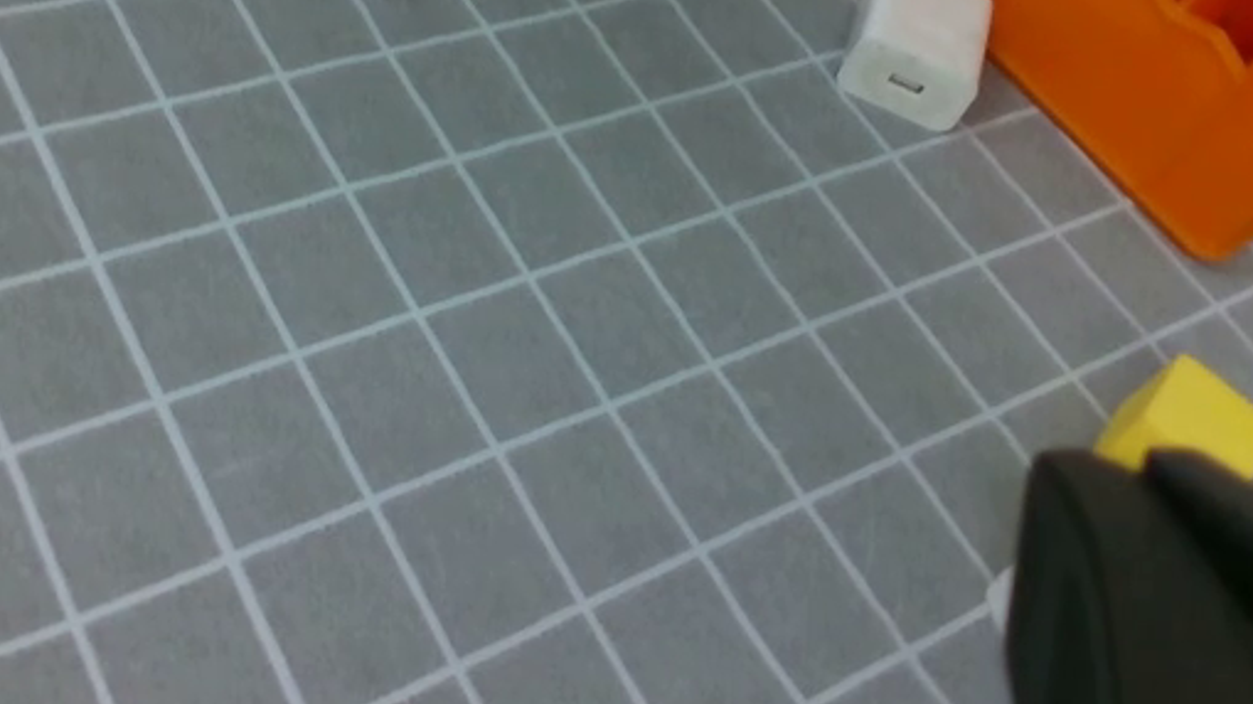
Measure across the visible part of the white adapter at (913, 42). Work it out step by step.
Actual size ≈ 4.9 cm
Edges: (857, 17), (980, 72)
Size in pixels = √((980 - 857)² + (72 - 17)²) = 135 px
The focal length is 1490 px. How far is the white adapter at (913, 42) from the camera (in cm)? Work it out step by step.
Distance from the camera = focal length · actual size / size in pixels = 1490 · 4.9 / 135 = 54.1 cm
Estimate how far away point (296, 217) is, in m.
0.45
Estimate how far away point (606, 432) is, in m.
0.44
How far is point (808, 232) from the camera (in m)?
0.50
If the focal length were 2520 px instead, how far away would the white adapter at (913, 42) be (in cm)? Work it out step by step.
Distance from the camera = focal length · actual size / size in pixels = 2520 · 4.9 / 135 = 91.5 cm
